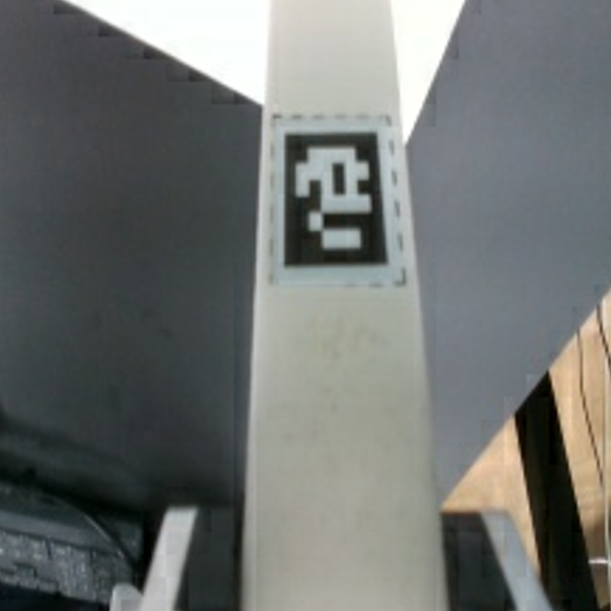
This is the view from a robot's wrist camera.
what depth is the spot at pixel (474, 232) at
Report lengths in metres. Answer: 0.251 metres, roughly.
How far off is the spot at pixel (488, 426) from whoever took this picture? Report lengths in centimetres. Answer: Close to 34.7 centimetres.
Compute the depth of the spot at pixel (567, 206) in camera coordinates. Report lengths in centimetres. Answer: The spot at pixel (567, 206) sits about 24.2 centimetres away.
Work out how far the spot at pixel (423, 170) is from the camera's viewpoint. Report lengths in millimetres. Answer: The spot at pixel (423, 170) sits about 231 millimetres away.
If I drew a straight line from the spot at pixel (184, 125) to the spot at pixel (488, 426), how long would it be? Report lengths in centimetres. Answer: roughly 26.0 centimetres
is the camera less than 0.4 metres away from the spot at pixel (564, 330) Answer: Yes.
